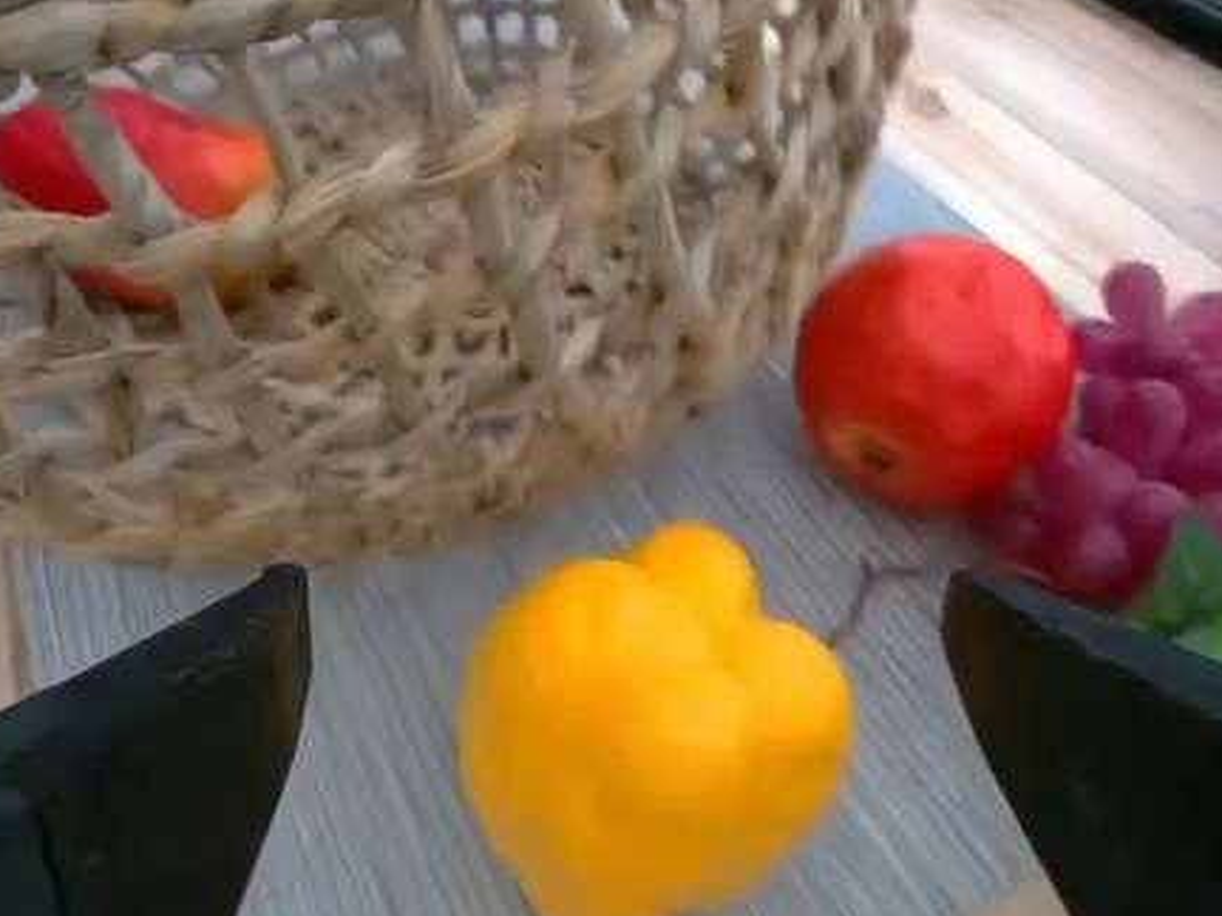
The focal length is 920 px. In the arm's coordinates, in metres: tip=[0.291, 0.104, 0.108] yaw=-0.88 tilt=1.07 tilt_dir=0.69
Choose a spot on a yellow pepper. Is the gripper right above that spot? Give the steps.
Yellow pepper: at (656, 718)
Where the gripper would land: (618, 791)
Gap right in the picture: about 0.006 m
Gap up in the picture: about 0.011 m
Picture right, in the arm's axes = (cos(yaw), sin(yaw)) = (cos(-0.88), sin(-0.88)) = (0.637, -0.771)
Picture up, in the arm's axes = (-sin(yaw), cos(yaw)) = (0.771, 0.637)
Move = gap right * picture right + gap up * picture up = 0.006 * (0.637, -0.771) + 0.011 * (0.771, 0.637) = (0.012, 0.002) m
Target = tip + move = (0.291, 0.104) + (0.012, 0.002) = (0.303, 0.106) m
Length of the move = sqrt(0.012^2 + 0.002^2) = 0.012 m
Lined up (within 0.02 m)? 0.012 < 0.02, so yes
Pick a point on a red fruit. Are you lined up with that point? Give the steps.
Red fruit: at (934, 338)
Where the gripper would land: (618, 791)
Gap right in the picture: about 0.083 m
Gap up in the picture: about 0.113 m
Picture right, in the arm's axes = (cos(yaw), sin(yaw)) = (cos(-0.88), sin(-0.88)) = (0.637, -0.771)
Picture up, in the arm's axes = (-sin(yaw), cos(yaw)) = (0.771, 0.637)
Move = gap right * picture right + gap up * picture up = 0.083 * (0.637, -0.771) + 0.113 * (0.771, 0.637) = (0.140, 0.008) m
Target = tip + move = (0.291, 0.104) + (0.140, 0.008) = (0.431, 0.112) m
Length of the move = sqrt(0.140^2 + 0.008^2) = 0.140 m
Lined up (within 0.02 m)? 0.140 >= 0.02, so no
